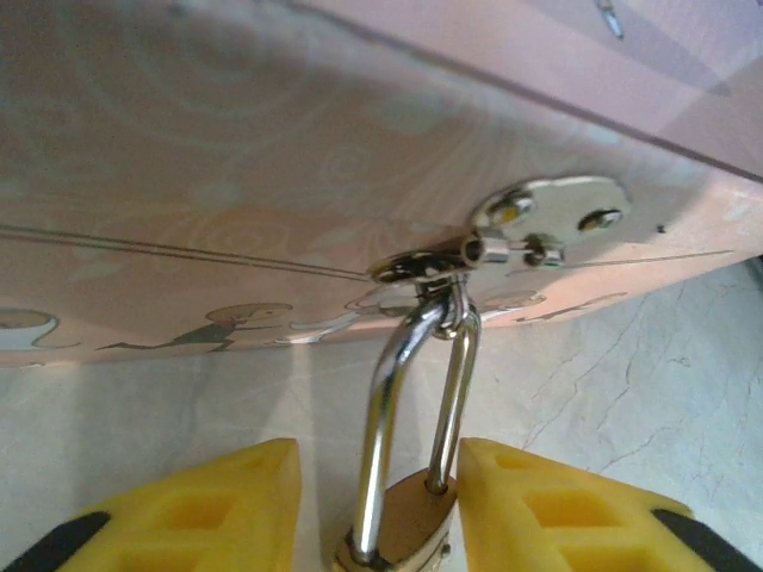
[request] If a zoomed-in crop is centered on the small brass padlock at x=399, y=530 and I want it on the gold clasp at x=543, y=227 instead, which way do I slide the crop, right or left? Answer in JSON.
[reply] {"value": "right"}
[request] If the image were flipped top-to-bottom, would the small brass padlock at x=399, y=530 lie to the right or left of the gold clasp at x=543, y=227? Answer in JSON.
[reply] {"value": "left"}
